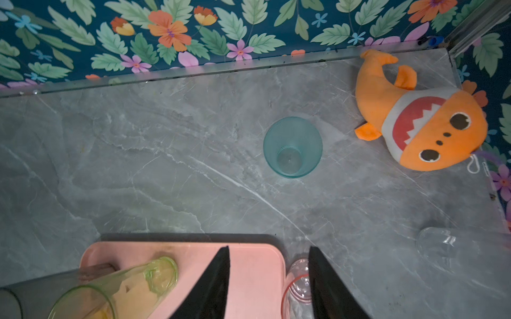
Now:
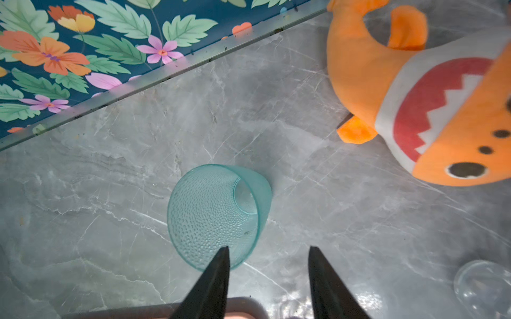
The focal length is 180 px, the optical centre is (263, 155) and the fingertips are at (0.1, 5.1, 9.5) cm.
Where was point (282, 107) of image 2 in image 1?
[320, 108]
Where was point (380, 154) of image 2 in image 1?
[380, 151]
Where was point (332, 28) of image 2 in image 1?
[363, 67]
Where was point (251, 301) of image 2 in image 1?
[275, 238]
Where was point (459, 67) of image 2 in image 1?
[430, 100]
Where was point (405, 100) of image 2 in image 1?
[401, 113]
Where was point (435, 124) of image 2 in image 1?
[416, 127]
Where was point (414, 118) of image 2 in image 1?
[405, 122]
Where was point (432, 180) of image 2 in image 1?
[410, 165]
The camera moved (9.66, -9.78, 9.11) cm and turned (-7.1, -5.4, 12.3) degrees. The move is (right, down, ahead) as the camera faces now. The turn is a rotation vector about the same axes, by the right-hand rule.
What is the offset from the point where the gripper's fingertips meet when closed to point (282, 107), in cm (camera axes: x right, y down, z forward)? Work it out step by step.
In image 1: (320, 108)
Lens distortion: small
With the camera's turn undone = (320, 108) rotated by (7.1, 5.4, -12.3) degrees = (327, 67)
Parallax in x = 327 − 282 = 45 px
Pixels from centre = 327 − 263 = 64 px
Depth = (focal length × move right − pixels from centre × move ahead) / parallax = (180 × 9.66 − 64 × 9.11) / 45 = (1738.8 − 583.04) / 45 = 1155.76 / 45 = 25.7 cm
Right of the camera ≈ 2.8 cm
Down from the camera ≈ -6.5 cm
From the fingertips = (right, down, depth) − fingertips = (2.8, -6.5, 25.7) − (0.1, 5.1, 9.5) = (2.7, -11.6, 16.2) cm
Between the fingers? no
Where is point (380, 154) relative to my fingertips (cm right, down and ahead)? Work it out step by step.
In image 1: (380, 151)
Lens distortion: small
With the camera's turn undone = (380, 151) rotated by (7.1, 5.4, -12.3) degrees = (402, 98)
Parallax in y = 98 − 154 = -56 px
Pixels from centre = 98 − 155 = -57 px
Depth = (focal length × move down − pixels from centre × move ahead) / parallax = (180 × (-9.78) − (-57) × 9.11) / (-56) = (-1760.4 − (-519.27)) / (-56) = -1241.13 / (-56) = 22.2 cm
Right of the camera = (x − centre x) × depth / focal length = (380 − 263) × 22.2 / 180 = 14.4 cm
Down from the camera = (y − centre y) × depth / focal length = (154 − 155) × 22.2 / 180 = -0.1 cm
From the fingertips = (right, down, depth) − fingertips = (14.4, -0.1, 22.2) − (0.1, 5.1, 9.5) = (14.3, -5.2, 12.7) cm
Between the fingers? no
